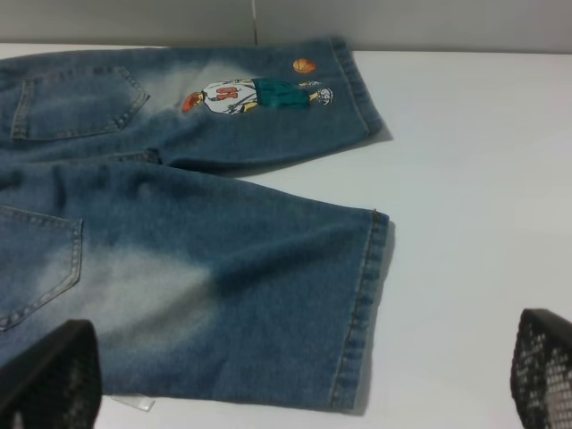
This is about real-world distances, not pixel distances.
What's the length of the vector from point (202,114) to point (273,98)?
79 mm

Can you tell if point (168,260) is more than 900 mm away from the camera?
no

Measure point (47,259) to point (199,36), straight line.
359 mm

whether point (47,259) is farther from the viewer than point (199,36)
no

Next: point (273,98) or point (39,215), which is closer to the camera?
point (39,215)

the depth at point (202,114)?
588 mm

